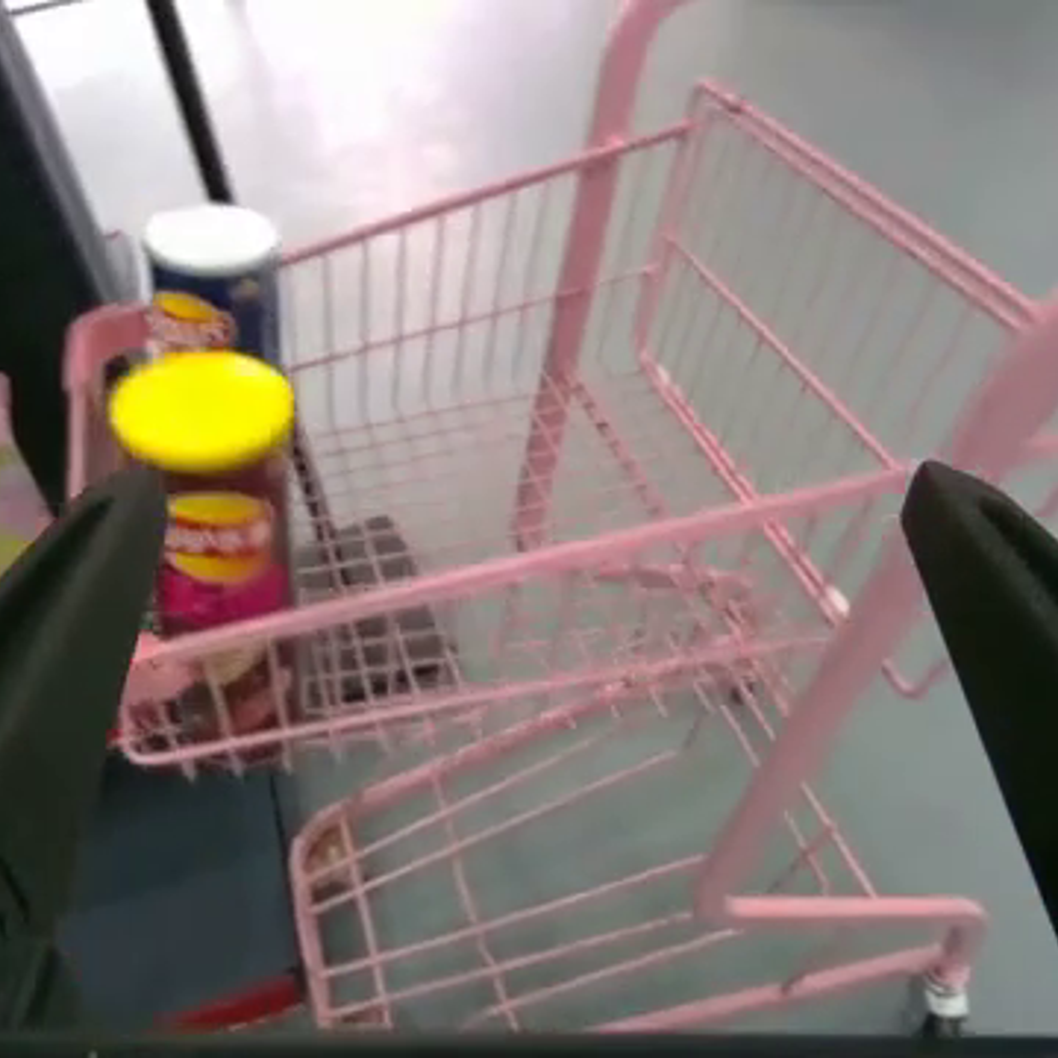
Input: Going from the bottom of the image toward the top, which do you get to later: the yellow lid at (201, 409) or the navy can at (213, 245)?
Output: the navy can
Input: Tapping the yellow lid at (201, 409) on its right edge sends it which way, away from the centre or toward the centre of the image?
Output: away from the centre
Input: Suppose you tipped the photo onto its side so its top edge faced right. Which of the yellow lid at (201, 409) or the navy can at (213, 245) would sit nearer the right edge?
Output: the navy can
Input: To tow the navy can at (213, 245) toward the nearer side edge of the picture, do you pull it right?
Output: no
